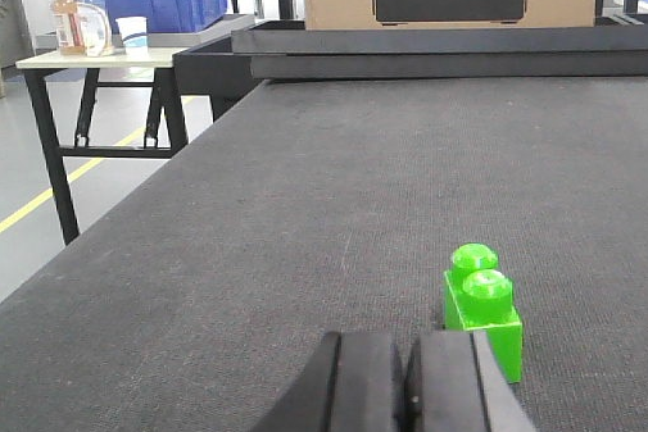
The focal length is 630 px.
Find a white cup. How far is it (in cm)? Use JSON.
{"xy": [132, 26], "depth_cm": 151.1}
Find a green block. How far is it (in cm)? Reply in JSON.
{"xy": [477, 291], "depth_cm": 32.4}
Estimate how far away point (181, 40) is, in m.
1.582
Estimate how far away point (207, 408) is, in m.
0.328
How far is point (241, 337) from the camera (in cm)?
38.4
